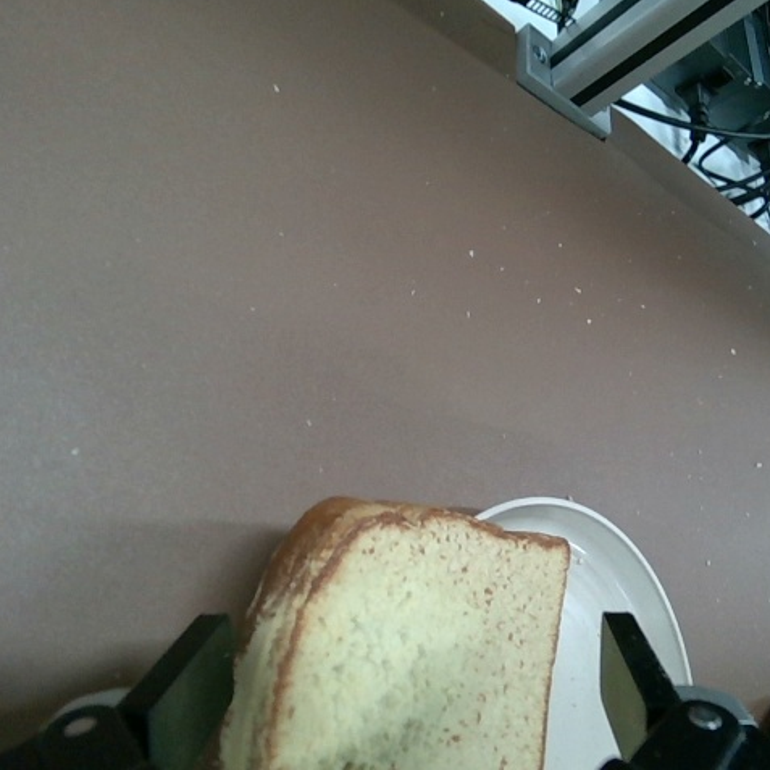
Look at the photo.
how far do the fingers have to go forward to get to the bread at (420, 643)
(Unit: cm)
0.9
If the gripper moves 20cm in the direction it points, is it still short of the beige plate at (633, 585), or not? Reply YES or NO.
NO
Which way should you move, and how far in each direction, so you point directly at the bread at (420, 643)? (Unit: cm) Count right and down as positive.
(0.0, 0.9)
How far must the arm move sideways so the gripper is aligned with the beige plate at (633, 585)? (Unit: cm) Count right as positive.
9.9
